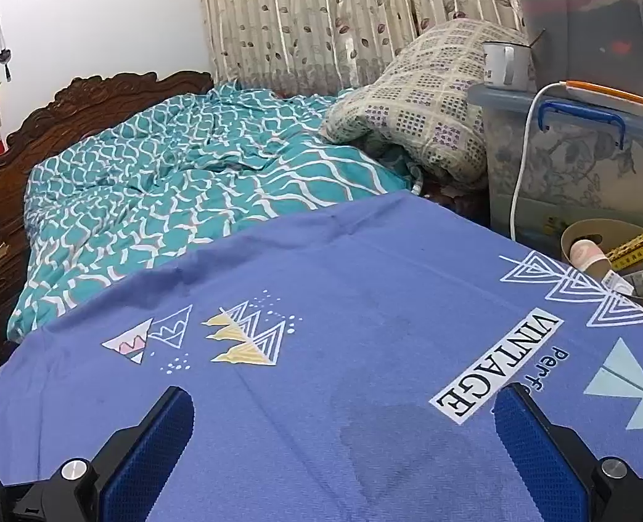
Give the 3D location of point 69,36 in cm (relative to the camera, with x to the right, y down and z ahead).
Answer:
(-142.2, -128.0, 149.1)

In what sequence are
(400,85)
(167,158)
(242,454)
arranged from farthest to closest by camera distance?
(167,158), (400,85), (242,454)

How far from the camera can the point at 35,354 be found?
44.4 cm

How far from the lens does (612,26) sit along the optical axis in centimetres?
38.0

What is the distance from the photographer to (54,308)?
536 mm

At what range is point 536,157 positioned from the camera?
0.556m

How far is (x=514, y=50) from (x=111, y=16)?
2.197 metres

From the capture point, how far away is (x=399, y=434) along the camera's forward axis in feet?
0.864

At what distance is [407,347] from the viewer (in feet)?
1.131

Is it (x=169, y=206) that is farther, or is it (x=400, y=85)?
(x=169, y=206)

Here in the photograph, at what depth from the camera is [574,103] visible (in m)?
0.440

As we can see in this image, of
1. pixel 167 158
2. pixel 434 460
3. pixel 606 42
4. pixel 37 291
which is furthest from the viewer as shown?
pixel 167 158

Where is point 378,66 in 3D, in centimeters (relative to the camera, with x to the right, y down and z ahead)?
(22.3, -81.9, 142.3)

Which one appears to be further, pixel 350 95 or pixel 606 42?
pixel 350 95

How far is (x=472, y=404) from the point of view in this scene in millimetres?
271

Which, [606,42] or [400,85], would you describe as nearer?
[606,42]

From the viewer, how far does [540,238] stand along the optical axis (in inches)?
24.89

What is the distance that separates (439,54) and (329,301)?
701 mm

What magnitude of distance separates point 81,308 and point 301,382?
38.9cm

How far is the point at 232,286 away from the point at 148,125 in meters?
1.666

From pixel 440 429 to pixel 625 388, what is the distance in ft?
0.569

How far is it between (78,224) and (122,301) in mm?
594

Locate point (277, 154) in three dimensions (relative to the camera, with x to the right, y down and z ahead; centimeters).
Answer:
(-12.5, -30.2, 103.7)
